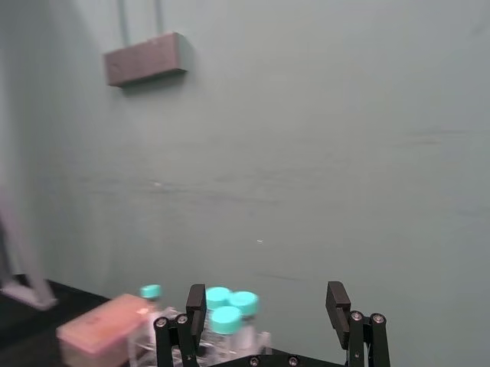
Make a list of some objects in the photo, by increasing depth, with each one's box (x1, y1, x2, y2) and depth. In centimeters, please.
- vial with turquoise cap: [210, 306, 242, 363], 30.4 cm
- vial with turquoise cap: [229, 291, 259, 350], 33.8 cm
- vial with turquoise cap: [201, 287, 232, 343], 35.2 cm
- vial with turquoise cap: [140, 284, 162, 346], 37.3 cm
- pink plastic box: [57, 294, 148, 367], 40.0 cm

